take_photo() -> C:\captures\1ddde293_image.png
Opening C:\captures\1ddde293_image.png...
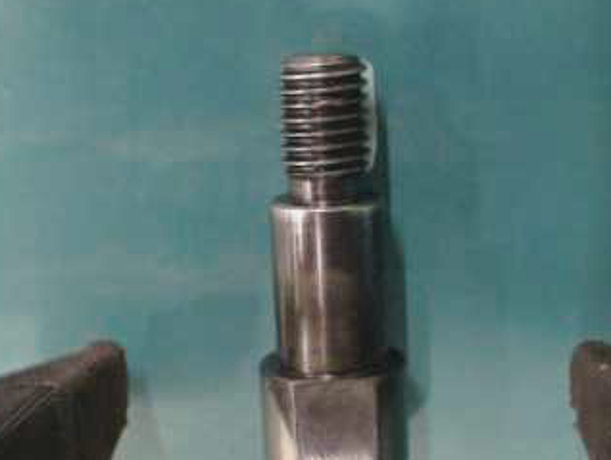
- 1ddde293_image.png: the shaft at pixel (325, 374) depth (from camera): 6.2 inches.
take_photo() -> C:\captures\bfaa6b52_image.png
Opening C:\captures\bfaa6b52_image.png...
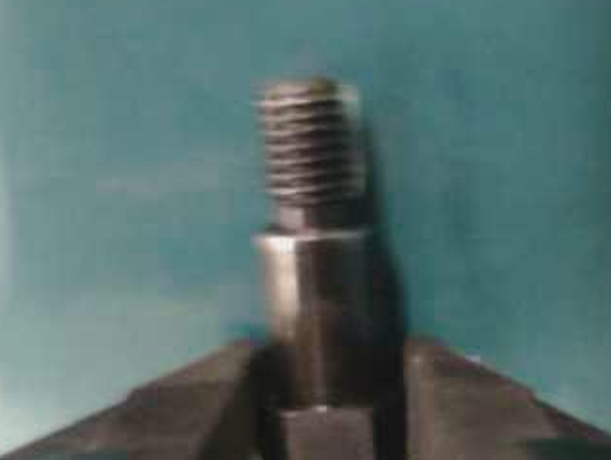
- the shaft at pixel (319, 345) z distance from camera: 6.2 inches.
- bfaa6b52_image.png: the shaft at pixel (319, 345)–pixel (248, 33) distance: 1.6 inches.
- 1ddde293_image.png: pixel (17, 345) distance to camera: 6.6 inches.
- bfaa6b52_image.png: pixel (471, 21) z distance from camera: 5.7 inches.
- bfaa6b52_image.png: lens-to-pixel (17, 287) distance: 6.0 inches.
